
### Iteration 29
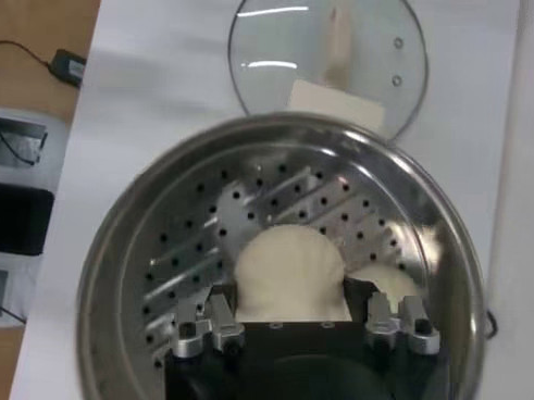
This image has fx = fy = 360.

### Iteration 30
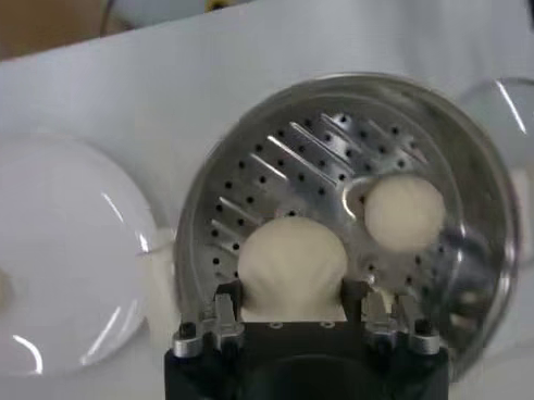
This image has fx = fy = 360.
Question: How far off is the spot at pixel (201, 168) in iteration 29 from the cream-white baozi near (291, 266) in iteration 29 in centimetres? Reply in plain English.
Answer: Straight-line distance, the cream-white baozi near (291, 266) in iteration 29 to the spot at pixel (201, 168) in iteration 29: 15.0 cm.

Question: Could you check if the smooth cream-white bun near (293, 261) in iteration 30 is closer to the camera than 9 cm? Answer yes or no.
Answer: no

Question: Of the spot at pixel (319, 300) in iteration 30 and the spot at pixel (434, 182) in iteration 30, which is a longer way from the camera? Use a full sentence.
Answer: Comparing the spot at pixel (319, 300) in iteration 30 with the spot at pixel (434, 182) in iteration 30, the object at greater depth is the spot at pixel (434, 182) in iteration 30.

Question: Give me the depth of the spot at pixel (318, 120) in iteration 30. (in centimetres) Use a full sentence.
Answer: The spot at pixel (318, 120) in iteration 30 has a depth from the camera of 34.0 cm.

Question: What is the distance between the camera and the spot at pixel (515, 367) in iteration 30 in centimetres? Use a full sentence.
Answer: The distance from the camera to the spot at pixel (515, 367) in iteration 30 is 55.4 cm.

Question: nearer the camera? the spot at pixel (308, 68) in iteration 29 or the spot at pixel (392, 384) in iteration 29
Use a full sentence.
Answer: Of the spot at pixel (308, 68) in iteration 29 and the spot at pixel (392, 384) in iteration 29, the lower depth value goes to the spot at pixel (392, 384) in iteration 29.

